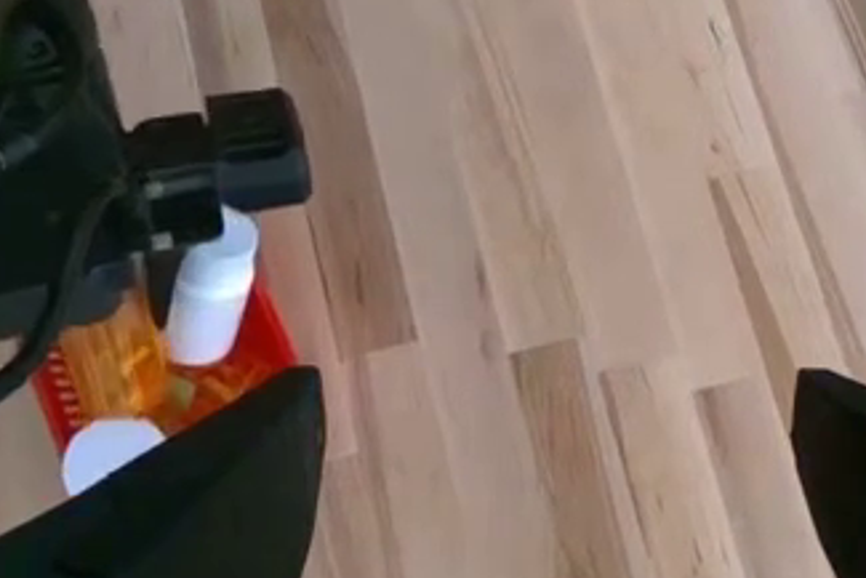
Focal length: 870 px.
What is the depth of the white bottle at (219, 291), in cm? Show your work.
Physical size ≈ 3.0 cm
Opposite edges: (177, 278), (245, 300)
Apparent size = sqrt((245 - 177)^2 + (300 - 278)^2) = 71 px
Distance from the camera = focal length * physical size / apparent size = 870 * 3.0 / 71 = 36.8 cm
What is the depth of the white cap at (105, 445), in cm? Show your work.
Physical size ≈ 4.2 cm
Opposite edges: (62, 472), (146, 420)
Apparent size = sqrt((146 - 62)^2 + (472 - 420)^2) = 99 px
Distance from the camera = focal length * physical size / apparent size = 870 * 4.2 / 99 = 36.9 cm
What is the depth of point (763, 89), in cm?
50.4
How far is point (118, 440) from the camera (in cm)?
37.6
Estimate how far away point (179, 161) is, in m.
0.298
